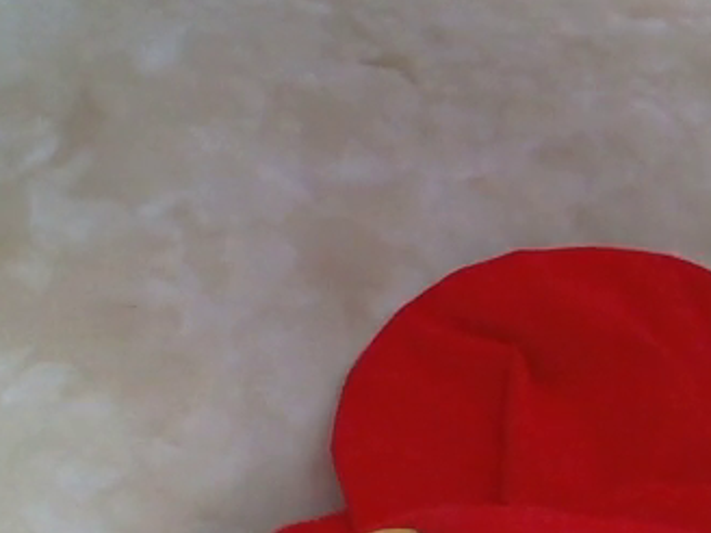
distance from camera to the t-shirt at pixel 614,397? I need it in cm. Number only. 29.4
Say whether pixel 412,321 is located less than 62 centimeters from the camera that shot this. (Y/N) Y
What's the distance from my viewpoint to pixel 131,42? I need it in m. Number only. 0.348
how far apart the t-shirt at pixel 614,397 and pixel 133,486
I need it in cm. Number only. 16.7
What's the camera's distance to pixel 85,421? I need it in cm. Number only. 29.2
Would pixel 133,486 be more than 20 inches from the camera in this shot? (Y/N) N
